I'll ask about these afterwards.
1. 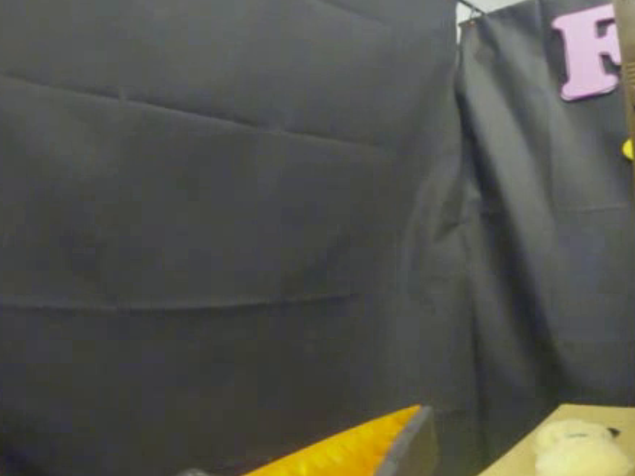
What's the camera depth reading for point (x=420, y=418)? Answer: approx. 15.4 cm
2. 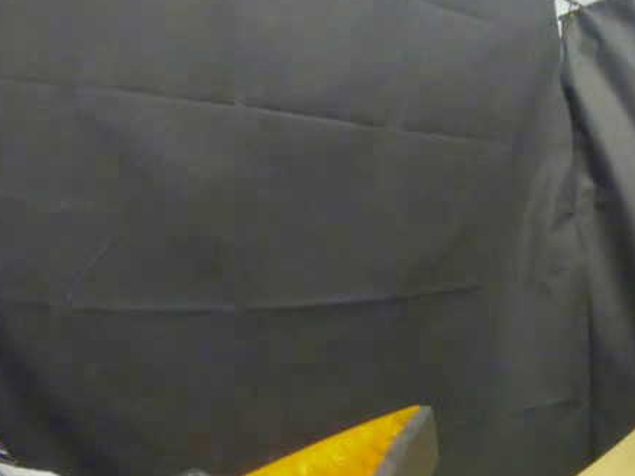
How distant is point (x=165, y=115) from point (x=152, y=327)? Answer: approx. 51.4 cm
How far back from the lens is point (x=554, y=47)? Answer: approx. 142.1 cm
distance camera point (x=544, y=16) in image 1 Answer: approx. 136.3 cm
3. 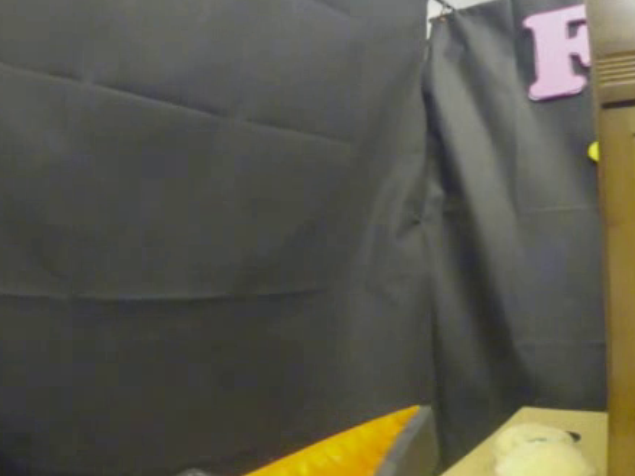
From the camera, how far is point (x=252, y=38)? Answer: approx. 117.8 cm
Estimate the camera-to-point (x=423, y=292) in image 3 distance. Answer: approx. 143.3 cm
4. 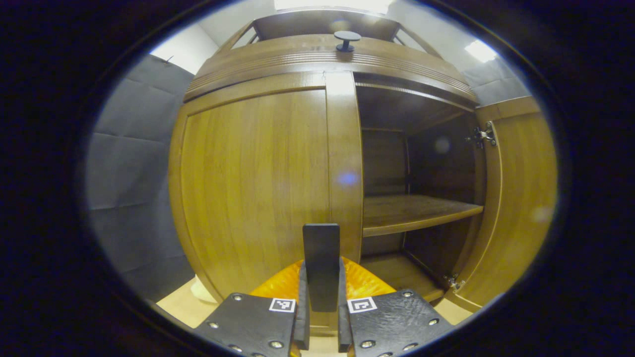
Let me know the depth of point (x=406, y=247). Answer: approx. 50.3 cm
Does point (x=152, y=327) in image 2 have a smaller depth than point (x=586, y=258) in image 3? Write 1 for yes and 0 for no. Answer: 1
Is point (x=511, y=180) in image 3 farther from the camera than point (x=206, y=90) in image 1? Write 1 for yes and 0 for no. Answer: 1
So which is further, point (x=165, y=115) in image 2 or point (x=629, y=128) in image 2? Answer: point (x=629, y=128) in image 2
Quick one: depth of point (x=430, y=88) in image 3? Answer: approx. 151.2 cm
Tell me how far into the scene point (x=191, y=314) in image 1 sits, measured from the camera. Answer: approx. 105.4 cm
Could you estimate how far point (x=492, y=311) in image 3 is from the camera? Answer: approx. 136.0 cm
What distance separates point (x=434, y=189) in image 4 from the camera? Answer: approx. 37.4 cm
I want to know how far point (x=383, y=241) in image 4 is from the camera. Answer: approx. 53.0 cm
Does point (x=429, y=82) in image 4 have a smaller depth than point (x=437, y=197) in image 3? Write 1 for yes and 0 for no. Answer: 1
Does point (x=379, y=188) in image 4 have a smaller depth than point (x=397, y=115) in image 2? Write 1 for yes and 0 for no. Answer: 1
